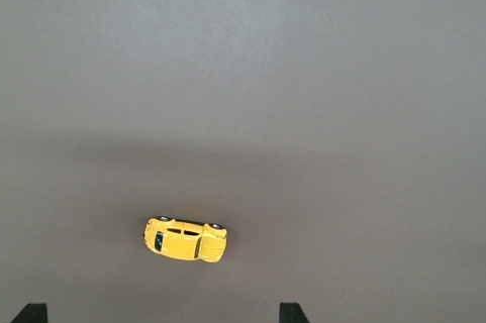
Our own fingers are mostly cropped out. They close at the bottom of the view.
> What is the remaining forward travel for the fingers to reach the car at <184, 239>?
12.4 inches
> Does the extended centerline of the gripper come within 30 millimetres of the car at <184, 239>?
No
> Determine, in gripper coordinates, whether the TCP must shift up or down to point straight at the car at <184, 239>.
Down
